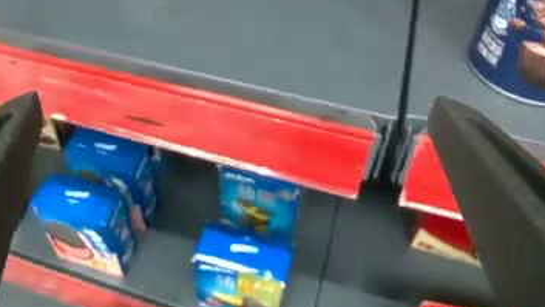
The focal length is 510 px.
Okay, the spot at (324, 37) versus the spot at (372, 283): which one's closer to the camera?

Between the spot at (324, 37) and the spot at (372, 283), the one more in the foreground is the spot at (324, 37).

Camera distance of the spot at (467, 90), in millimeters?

From where the picture was taken, the spot at (467, 90) is about 301 millimetres away.

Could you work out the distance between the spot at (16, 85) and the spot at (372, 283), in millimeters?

Between the spot at (16, 85) and the spot at (372, 283), the distance is 472 millimetres.

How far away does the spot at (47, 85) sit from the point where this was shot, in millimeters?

The distance between the camera and the spot at (47, 85) comes out to 304 millimetres.

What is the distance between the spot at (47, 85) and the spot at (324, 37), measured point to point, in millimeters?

Taking depth into account, the spot at (47, 85) and the spot at (324, 37) are 178 millimetres apart.

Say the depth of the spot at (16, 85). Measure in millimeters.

The camera depth at the spot at (16, 85) is 307 millimetres.

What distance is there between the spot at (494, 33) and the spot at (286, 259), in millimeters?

A straight line from the spot at (494, 33) to the spot at (286, 259) would be 289 millimetres long.

